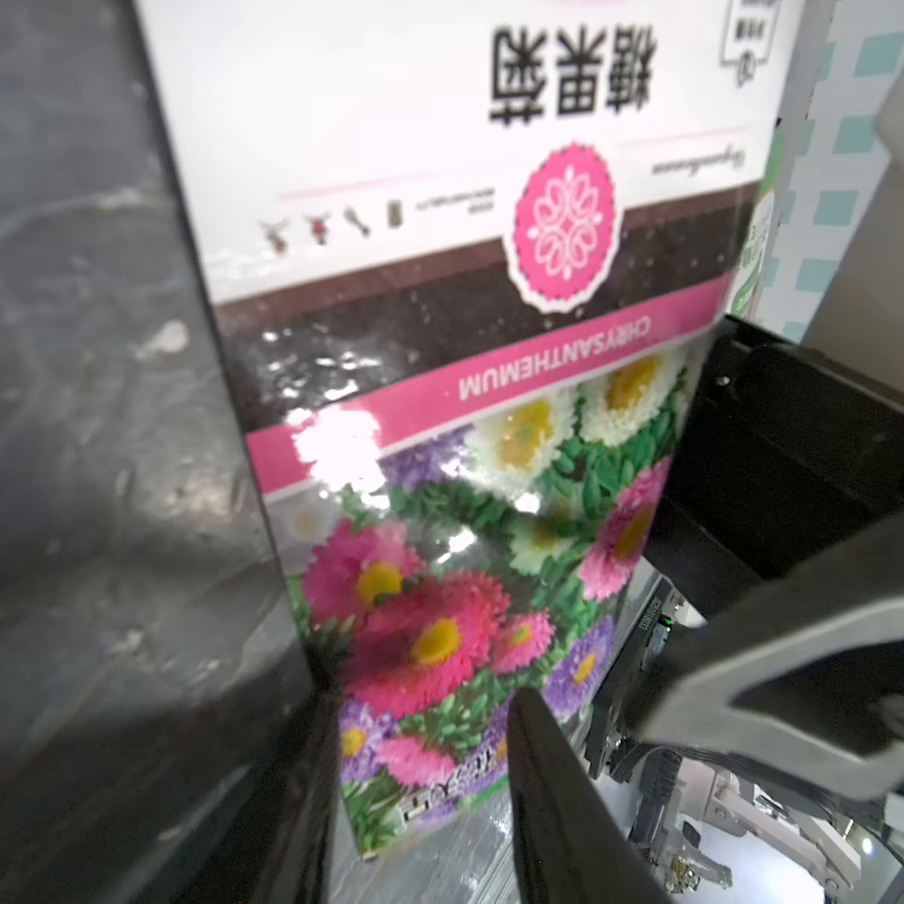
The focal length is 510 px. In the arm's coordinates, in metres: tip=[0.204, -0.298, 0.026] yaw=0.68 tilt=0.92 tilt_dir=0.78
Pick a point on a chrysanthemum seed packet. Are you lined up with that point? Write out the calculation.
Chrysanthemum seed packet: at (468, 183)
Going straight down, the gripper lands at: (377, 698)
Error right in the image ~ 0.007 m
Error up in the image ~ 0.087 m
Image right, in the arm's axes = (cos(yaw), sin(yaw)) = (cos(0.68), sin(0.68)) = (0.778, 0.629)
Image up, in the arm's axes = (-sin(yaw), cos(yaw)) = (-0.629, 0.778)
Move = error right * image right + error up * image up = 0.007 * (0.778, 0.629) + 0.087 * (-0.629, 0.778) = (-0.049, 0.072) m
Goal = tip + move = (0.204, -0.298) + (-0.049, 0.072) = (0.155, -0.226) m
Distance to move = sqrt((-0.049)**2 + 0.072**2) = 0.087 m
Lined up (within 0.02 m)? 0.087 >= 0.02, so no
